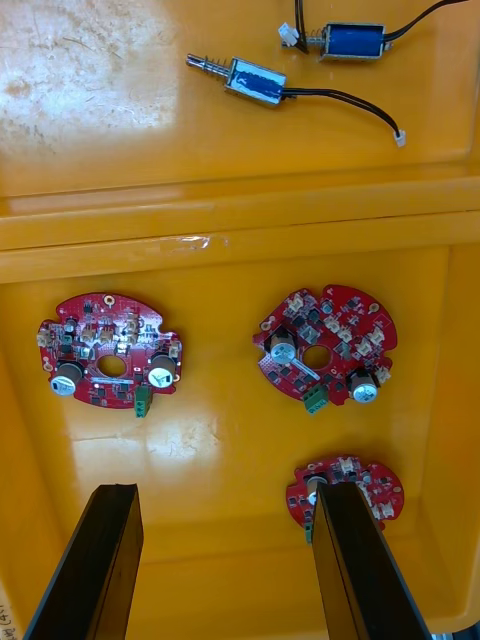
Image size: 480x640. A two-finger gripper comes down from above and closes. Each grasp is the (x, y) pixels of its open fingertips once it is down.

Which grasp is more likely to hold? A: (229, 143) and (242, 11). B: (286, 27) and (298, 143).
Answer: A

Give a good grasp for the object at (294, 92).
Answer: [[264, 125], [300, 63]]

